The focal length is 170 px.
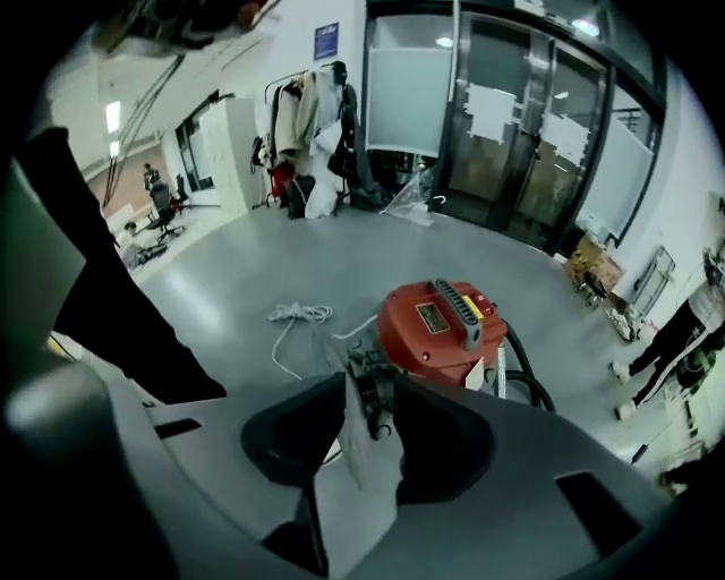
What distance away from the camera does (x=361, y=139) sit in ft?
4.475

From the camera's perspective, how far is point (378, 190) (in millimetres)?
1857

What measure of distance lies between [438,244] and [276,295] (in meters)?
1.307

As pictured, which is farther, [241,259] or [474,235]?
[474,235]

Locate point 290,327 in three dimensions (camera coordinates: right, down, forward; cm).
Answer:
(-35.1, 18.4, 76.7)

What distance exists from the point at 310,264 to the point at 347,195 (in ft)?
3.657

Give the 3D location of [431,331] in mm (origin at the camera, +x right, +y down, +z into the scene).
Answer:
(109, 69, 265)

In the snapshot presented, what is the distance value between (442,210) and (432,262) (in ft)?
3.851

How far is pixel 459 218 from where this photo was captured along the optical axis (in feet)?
6.152

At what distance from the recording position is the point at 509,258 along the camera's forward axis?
4.345 feet

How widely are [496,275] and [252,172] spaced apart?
2.850 meters

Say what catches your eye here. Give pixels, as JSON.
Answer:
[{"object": "vacuum cleaner", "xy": [437, 329]}]

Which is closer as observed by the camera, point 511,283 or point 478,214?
point 511,283

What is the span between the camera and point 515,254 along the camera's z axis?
1403 mm

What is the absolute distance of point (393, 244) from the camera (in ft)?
4.381

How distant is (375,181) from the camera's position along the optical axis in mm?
2107

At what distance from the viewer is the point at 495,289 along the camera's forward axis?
3.333 feet

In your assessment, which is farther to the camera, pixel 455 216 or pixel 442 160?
pixel 455 216
